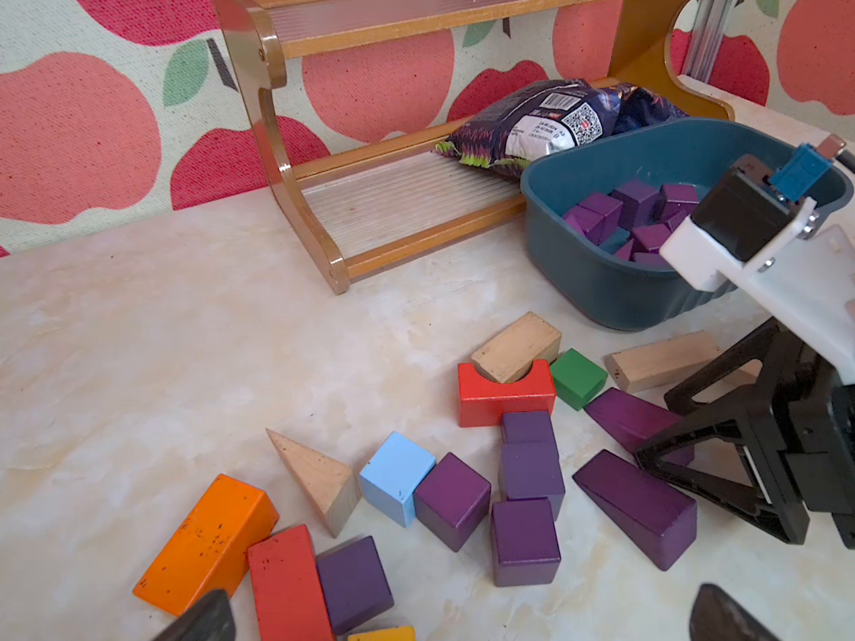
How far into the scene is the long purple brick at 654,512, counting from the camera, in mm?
231
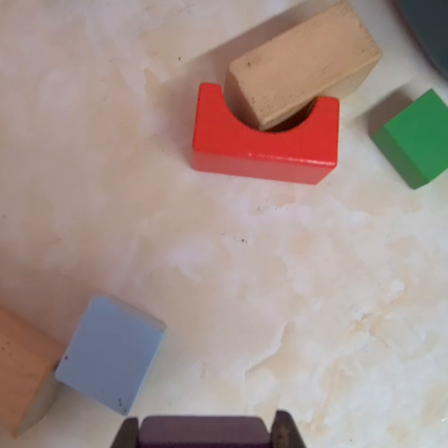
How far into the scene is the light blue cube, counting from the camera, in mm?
142
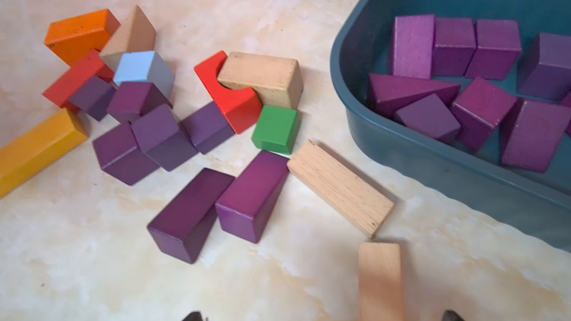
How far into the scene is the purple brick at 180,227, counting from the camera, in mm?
177
